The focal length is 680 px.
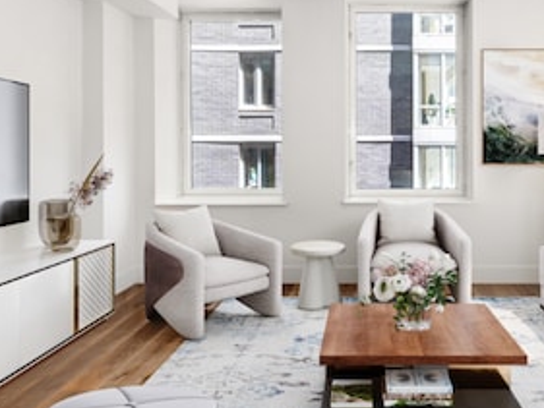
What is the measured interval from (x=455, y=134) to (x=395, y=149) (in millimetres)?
596

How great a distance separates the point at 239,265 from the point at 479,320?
6.42 feet

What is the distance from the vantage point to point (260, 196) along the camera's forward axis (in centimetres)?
657

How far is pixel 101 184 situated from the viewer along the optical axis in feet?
16.7

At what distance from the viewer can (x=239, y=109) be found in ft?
21.8

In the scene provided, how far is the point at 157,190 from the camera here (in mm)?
6491

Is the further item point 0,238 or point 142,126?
point 142,126

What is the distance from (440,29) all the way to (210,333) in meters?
3.58

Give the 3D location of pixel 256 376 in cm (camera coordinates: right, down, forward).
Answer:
(-7, 92, 379)

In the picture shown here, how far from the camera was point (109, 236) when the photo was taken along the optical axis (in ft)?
19.1

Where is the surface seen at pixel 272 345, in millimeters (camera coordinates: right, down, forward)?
(16, 867, 4343)

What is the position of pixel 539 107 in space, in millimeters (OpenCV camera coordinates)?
(2384, -861, 5808)

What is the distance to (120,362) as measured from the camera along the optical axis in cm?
416

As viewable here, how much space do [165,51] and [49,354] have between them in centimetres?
316

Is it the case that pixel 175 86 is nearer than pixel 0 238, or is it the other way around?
pixel 0 238

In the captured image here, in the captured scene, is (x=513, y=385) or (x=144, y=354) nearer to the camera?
(x=513, y=385)

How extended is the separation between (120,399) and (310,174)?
3.81 m

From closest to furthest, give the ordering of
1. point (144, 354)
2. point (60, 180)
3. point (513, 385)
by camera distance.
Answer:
1. point (513, 385)
2. point (144, 354)
3. point (60, 180)

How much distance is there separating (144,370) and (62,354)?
630mm

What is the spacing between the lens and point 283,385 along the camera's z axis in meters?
3.62

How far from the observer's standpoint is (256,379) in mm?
3732

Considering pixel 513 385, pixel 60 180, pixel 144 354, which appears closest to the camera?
pixel 513 385

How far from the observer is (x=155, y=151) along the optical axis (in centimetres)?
634
